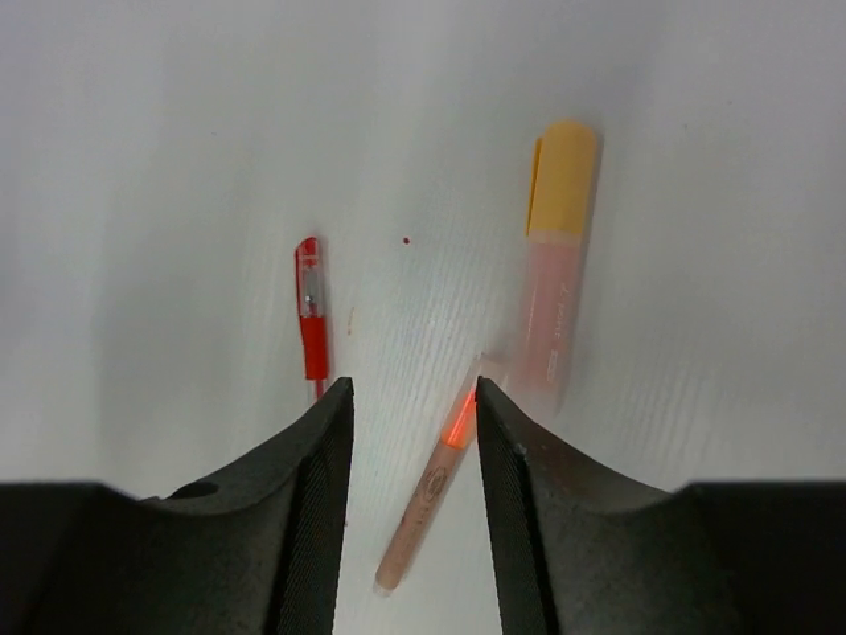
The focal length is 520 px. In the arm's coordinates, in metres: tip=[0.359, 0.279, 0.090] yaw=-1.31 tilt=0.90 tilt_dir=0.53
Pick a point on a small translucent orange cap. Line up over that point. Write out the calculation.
Small translucent orange cap: at (459, 426)
Where the gripper would land: (473, 365)
Error right in the picture ≈ -0.007 m
Error up in the picture ≈ -0.027 m
Picture right, in the arm's axes = (cos(yaw), sin(yaw)) = (cos(-1.31), sin(-1.31)) = (0.258, -0.966)
Picture up, in the arm's axes = (-sin(yaw), cos(yaw)) = (0.966, 0.258)
Move = error right × picture right + error up × picture up = -0.007 × (0.258, -0.966) + (-0.027) × (0.966, 0.258) = (-0.028, 0.000) m
Goal = tip + move = (0.359, 0.279) + (-0.028, 0.000) = (0.331, 0.279) m
Length of the move = √((-0.028)² + 0.000²) = 0.028 m
Lined up to begin with (within 0.02 m)? 0.028 ≥ 0.02, so no
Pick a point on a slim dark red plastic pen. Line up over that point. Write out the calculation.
Slim dark red plastic pen: at (307, 257)
Where the gripper would land: (473, 365)
Error right in the picture ≈ -0.077 m
Error up in the picture ≈ 0.049 m
Picture right, in the arm's axes = (cos(yaw), sin(yaw)) = (cos(-1.31), sin(-1.31)) = (0.258, -0.966)
Picture up, in the arm's axes = (-sin(yaw), cos(yaw)) = (0.966, 0.258)
Move = error right × picture right + error up × picture up = -0.077 × (0.258, -0.966) + 0.049 × (0.966, 0.258) = (0.027, 0.087) m
Goal = tip + move = (0.359, 0.279) + (0.027, 0.087) = (0.386, 0.366) m
Length of the move = √(0.027² + 0.087²) = 0.091 m
Lined up to begin with (within 0.02 m)? 0.091 ≥ 0.02, so no
